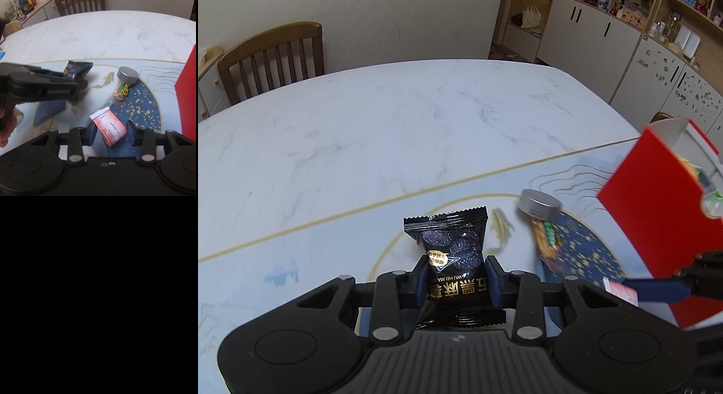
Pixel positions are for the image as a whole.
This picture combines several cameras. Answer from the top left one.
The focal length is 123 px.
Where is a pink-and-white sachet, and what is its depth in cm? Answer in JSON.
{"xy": [109, 128], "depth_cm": 13.1}
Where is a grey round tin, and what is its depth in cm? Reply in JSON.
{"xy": [128, 75], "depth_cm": 21.6}
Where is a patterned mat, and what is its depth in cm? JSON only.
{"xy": [141, 103], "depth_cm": 21.8}
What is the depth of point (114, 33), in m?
0.34
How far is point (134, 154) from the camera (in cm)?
17.5
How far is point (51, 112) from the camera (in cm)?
22.4
